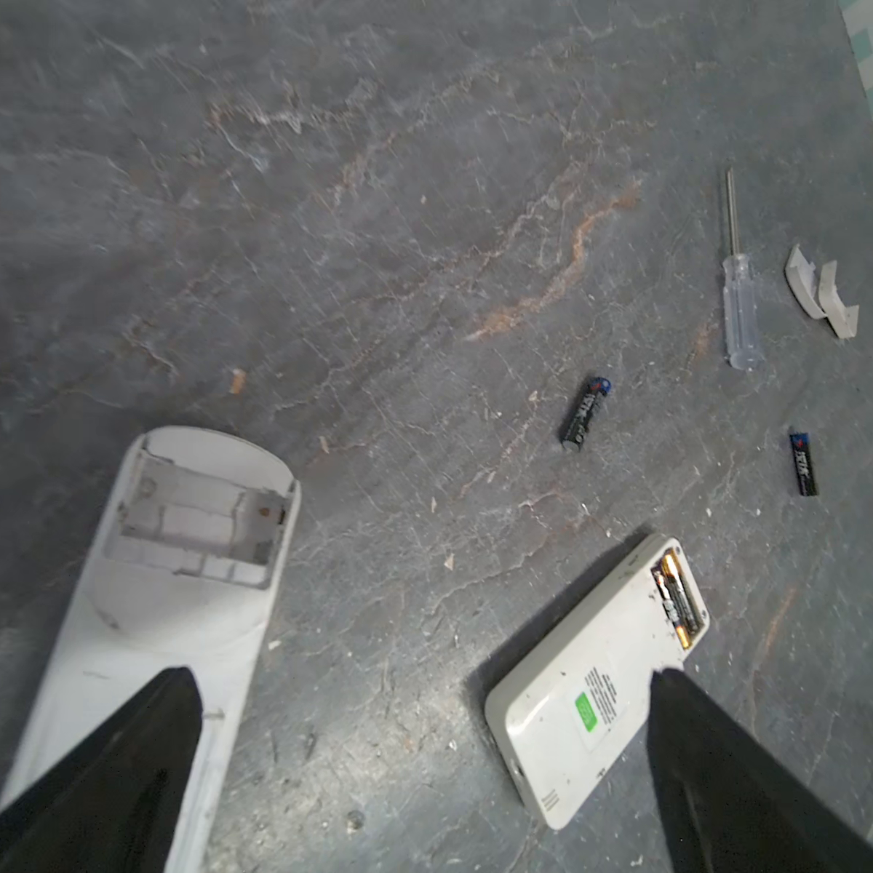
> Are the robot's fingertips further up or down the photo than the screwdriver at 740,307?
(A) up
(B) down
B
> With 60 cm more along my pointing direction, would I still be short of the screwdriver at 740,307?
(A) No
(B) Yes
A
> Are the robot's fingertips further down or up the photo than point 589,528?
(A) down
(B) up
A
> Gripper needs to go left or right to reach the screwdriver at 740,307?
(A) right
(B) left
A
